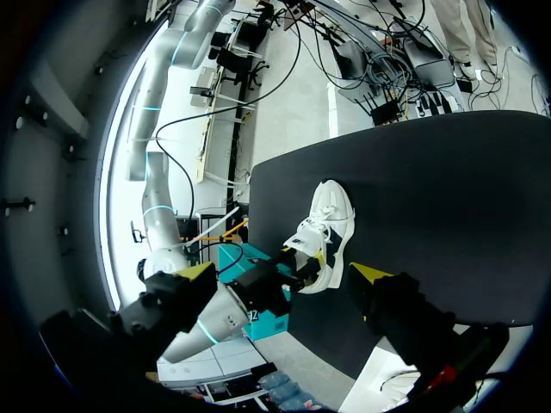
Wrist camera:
- camera range to the spot at x=383, y=167: 347 mm.
- depth of the spot at x=239, y=340: 2654 mm.
- camera-to-spot at x=263, y=322 distance: 527 mm.
